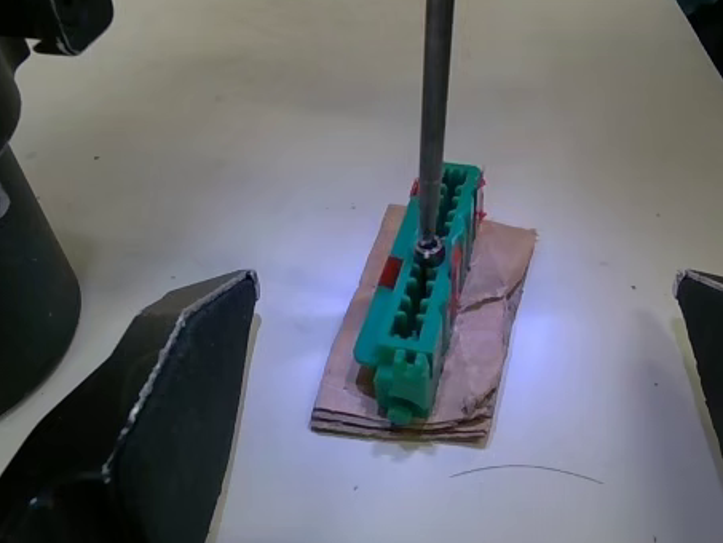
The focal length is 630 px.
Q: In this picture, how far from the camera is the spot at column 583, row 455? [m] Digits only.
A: 0.090
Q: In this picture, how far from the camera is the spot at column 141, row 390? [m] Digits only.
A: 0.068
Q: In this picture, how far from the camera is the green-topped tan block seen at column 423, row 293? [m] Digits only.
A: 0.097
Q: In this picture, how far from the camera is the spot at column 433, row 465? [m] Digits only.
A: 0.092
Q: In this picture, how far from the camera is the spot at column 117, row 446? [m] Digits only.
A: 0.061
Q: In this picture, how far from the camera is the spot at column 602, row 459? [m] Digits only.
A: 0.089
